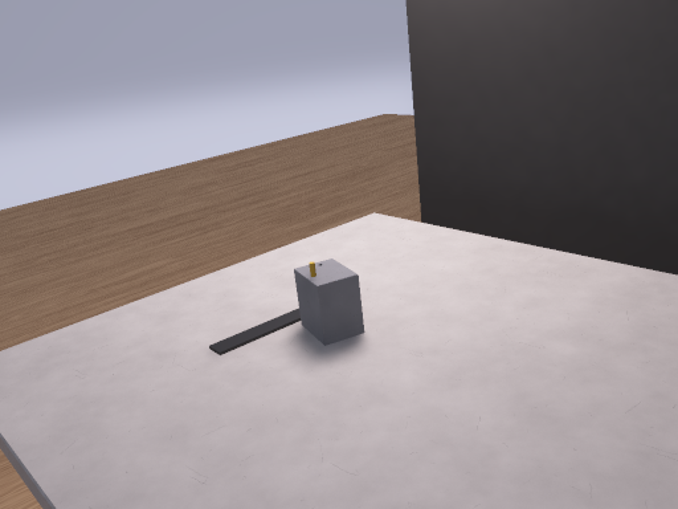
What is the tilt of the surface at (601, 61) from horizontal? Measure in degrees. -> 90
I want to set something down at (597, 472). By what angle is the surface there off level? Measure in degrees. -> 0
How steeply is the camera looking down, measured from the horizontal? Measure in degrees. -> 20
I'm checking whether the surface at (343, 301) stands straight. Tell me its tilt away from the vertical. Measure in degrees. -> 0
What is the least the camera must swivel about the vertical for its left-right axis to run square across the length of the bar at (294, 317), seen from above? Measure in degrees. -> 53
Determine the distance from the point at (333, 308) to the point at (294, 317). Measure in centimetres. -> 9.8
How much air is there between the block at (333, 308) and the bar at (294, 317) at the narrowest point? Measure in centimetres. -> 1.0
